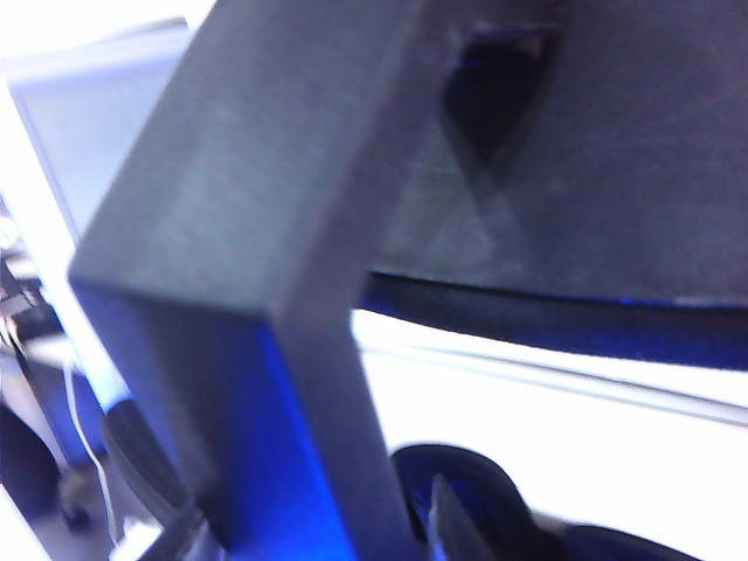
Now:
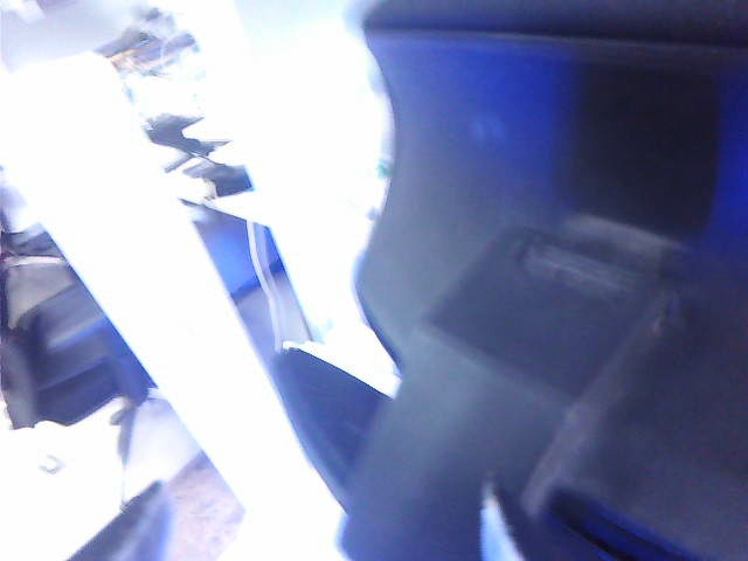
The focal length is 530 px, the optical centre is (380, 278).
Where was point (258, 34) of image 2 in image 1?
[59, 149]
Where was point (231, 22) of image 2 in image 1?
[20, 135]
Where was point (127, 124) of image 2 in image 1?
out of view
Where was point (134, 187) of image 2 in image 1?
out of view
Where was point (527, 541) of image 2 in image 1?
on the gripper
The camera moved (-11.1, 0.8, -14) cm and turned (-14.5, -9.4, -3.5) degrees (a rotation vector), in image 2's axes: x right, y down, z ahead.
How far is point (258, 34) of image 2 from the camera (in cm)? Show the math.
Match in image 1: (59, 149)
Lens distortion: small
Without the rotation = (59, 149) rotated by (14.5, 9.4, 3.5) degrees = (156, -6)
Disparity in x = 156 - 258 = -102 px
Pixels from centre = 156 - 380 = -224 px
Depth = (focal length * move right - pixels from centre * move ahead) / disparity = (530 * (-11.1) - (-224) * (-14)) / (-102) = (-5883 - 3136) / (-102) = -9019 / (-102) = 88.4 cm
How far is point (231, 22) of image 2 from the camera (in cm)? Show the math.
Match in image 1: (20, 135)
Lens distortion: small
Without the rotation = (20, 135) rotated by (14.5, 9.4, 3.5) degrees = (118, -21)
Disparity in x = 118 - 231 = -113 px
Pixels from centre = 118 - 380 = -262 px
Depth = (focal length * move right - pixels from centre * move ahead) / disparity = (530 * (-11.1) - (-262) * (-14)) / (-113) = (-5883 - 3668) / (-113) = -9551 / (-113) = 84.5 cm
